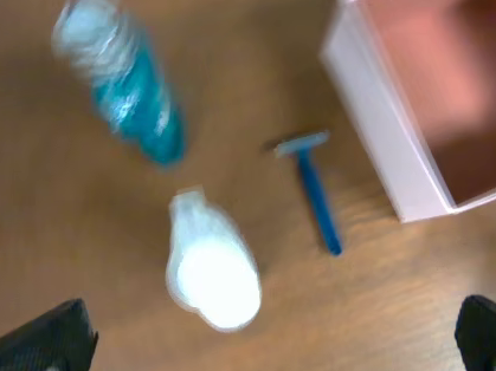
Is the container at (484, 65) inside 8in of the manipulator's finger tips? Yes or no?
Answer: no
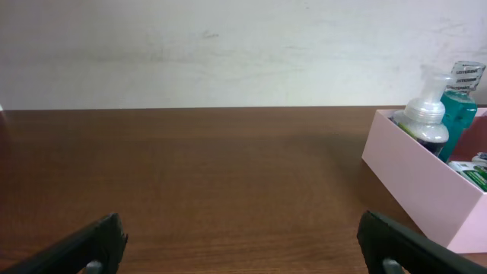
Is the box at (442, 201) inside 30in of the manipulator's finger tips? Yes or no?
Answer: yes
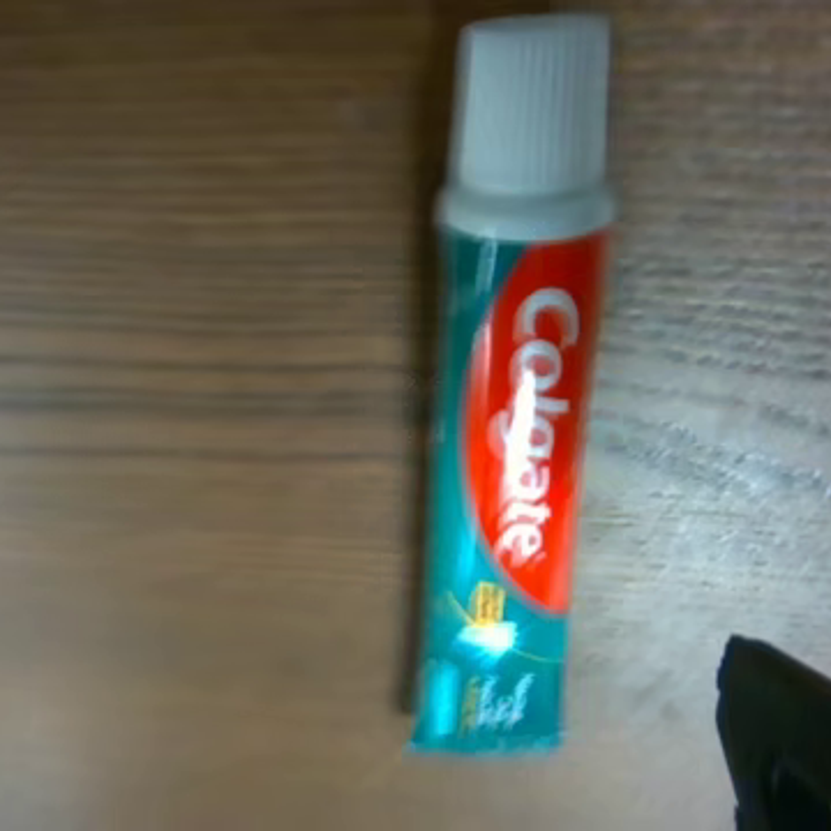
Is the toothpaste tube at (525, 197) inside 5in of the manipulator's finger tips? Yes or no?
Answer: yes
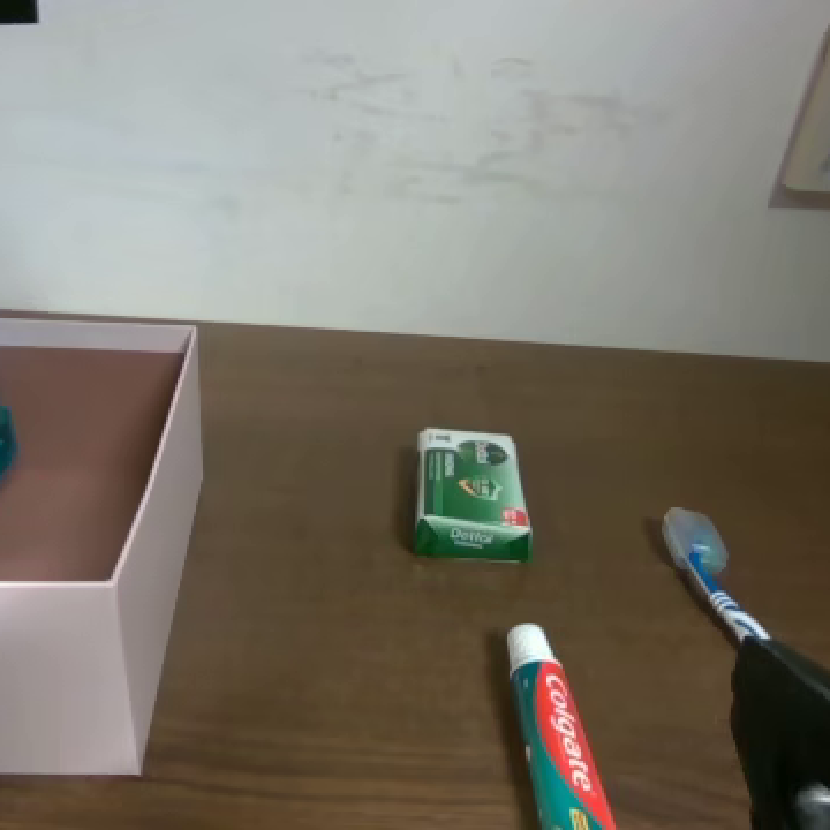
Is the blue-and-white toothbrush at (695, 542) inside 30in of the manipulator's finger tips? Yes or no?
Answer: yes
